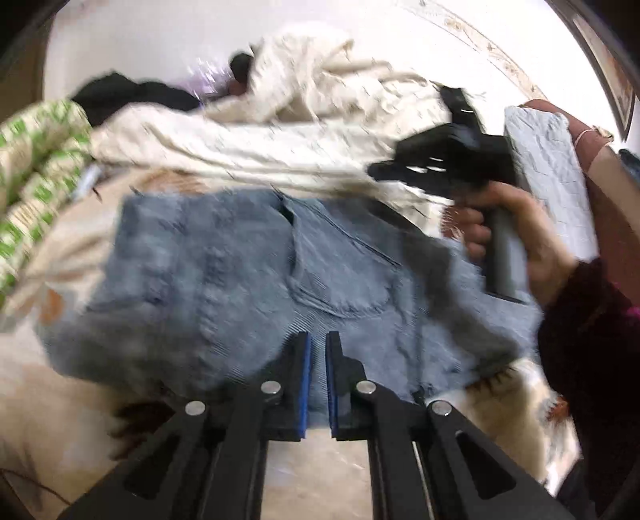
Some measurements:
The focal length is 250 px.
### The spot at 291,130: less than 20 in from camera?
yes

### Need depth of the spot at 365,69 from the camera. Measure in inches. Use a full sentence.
From the viewpoint of this photo, the spot at 365,69 is 13.8 in away.

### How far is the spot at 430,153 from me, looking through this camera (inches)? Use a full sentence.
From where the picture was taken, the spot at 430,153 is about 6.9 in away.

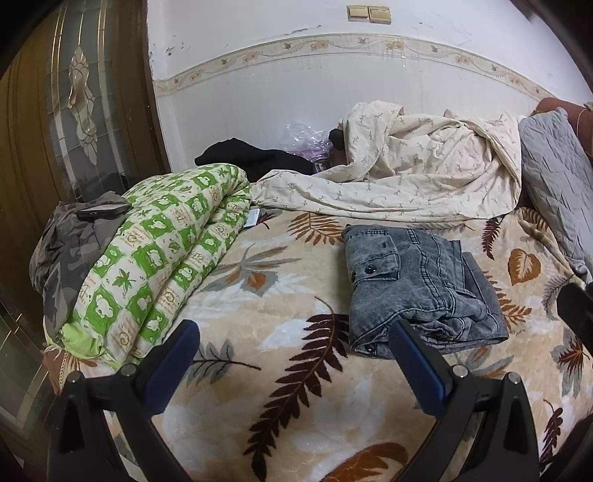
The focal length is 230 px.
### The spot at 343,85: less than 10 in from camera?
no

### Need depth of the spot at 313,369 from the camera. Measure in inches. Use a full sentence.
From the viewpoint of this photo, the spot at 313,369 is 8.6 in away.

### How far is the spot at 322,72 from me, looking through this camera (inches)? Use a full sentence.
From where the picture was taken, the spot at 322,72 is about 25.9 in away.

